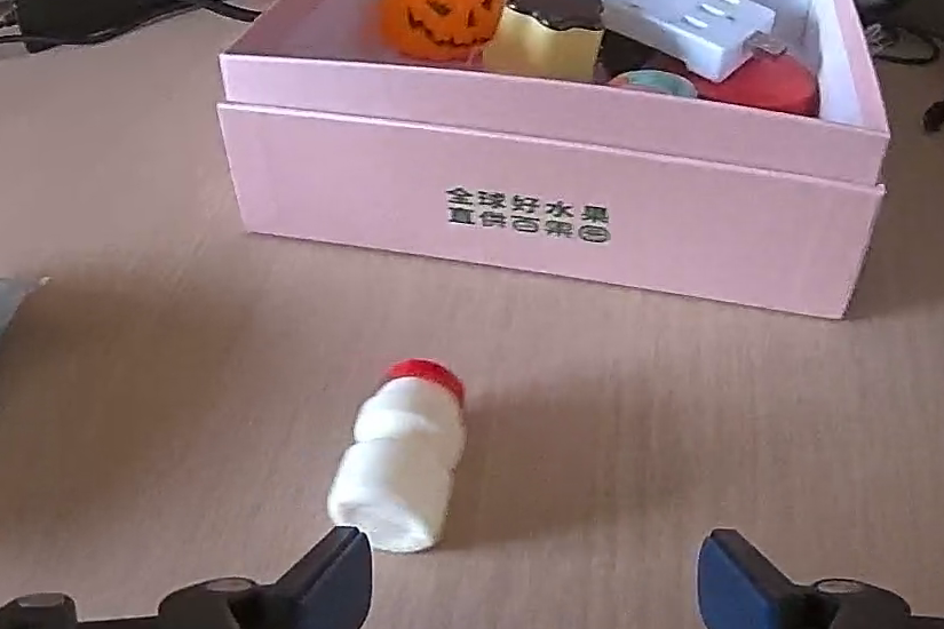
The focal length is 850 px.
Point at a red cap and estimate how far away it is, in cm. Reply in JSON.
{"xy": [425, 372], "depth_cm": 21.3}
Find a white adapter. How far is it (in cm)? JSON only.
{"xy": [681, 15], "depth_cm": 31.6}
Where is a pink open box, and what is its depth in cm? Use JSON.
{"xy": [555, 224], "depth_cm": 24.9}
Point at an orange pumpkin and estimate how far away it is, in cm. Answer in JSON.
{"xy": [437, 7], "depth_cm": 33.9}
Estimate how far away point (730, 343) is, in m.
0.247
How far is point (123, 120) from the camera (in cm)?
33.5
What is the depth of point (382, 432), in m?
0.199
